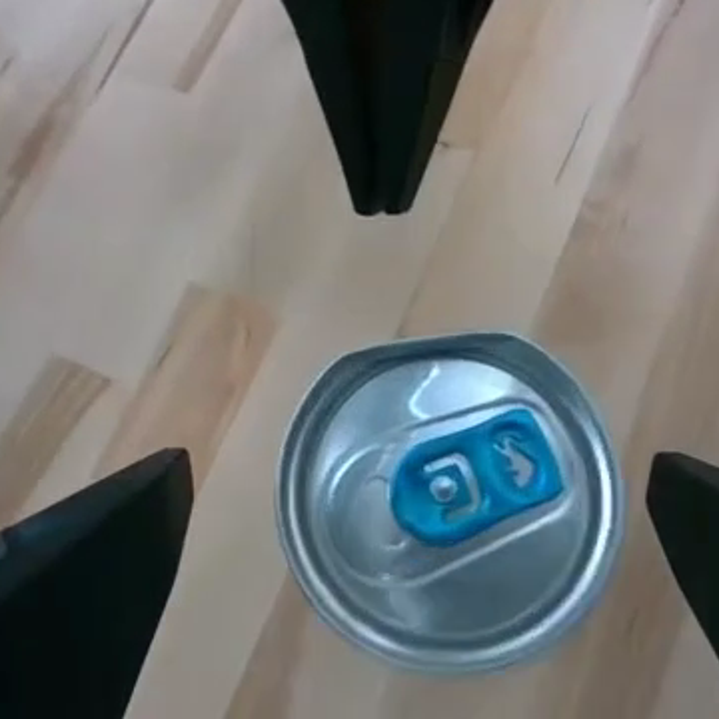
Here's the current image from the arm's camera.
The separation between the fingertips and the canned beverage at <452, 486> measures 0.011 m.
